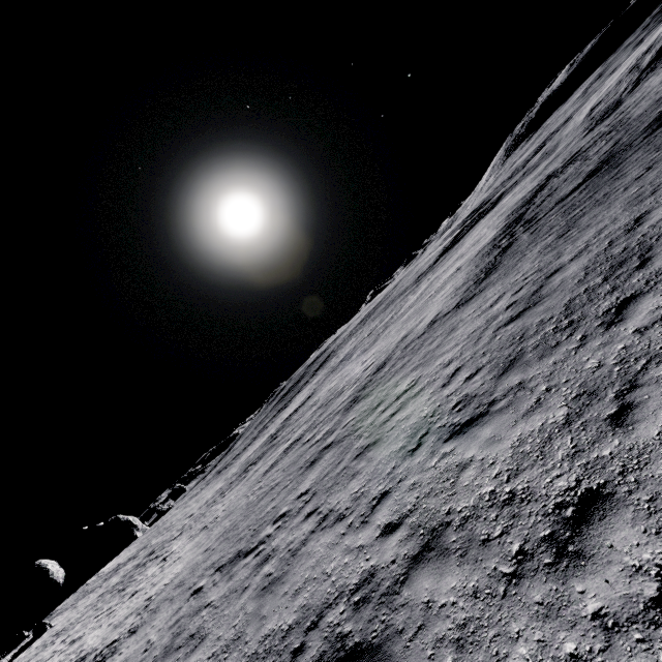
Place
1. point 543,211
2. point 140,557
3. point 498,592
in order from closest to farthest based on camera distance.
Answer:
point 498,592
point 543,211
point 140,557

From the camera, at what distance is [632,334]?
5.05m

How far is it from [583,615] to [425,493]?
3118 mm

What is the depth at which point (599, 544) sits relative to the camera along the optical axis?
10.3 feet

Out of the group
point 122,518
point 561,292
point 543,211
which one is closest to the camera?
point 561,292

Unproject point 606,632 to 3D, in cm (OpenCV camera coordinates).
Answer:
(217, 238, 261)

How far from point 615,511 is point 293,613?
5.61m

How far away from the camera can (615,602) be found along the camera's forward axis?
271 centimetres

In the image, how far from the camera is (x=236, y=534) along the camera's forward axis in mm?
13672

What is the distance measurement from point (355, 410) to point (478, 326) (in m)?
6.76

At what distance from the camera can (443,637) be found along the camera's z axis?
3566mm

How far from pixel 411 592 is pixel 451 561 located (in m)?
0.70

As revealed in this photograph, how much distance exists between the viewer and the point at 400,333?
21578mm

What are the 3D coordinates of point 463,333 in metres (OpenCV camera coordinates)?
(4.58, 0.09, 11.40)

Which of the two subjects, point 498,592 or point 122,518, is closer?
point 498,592

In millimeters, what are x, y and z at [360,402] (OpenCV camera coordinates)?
(1371, 3343, 15391)

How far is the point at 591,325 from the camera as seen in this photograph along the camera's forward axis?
609cm

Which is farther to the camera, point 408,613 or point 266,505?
point 266,505

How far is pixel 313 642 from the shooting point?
198 inches

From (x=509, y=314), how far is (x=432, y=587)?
7471mm

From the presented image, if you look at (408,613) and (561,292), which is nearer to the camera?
(408,613)

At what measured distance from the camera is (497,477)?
4832 mm

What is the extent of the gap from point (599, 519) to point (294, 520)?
27.5ft
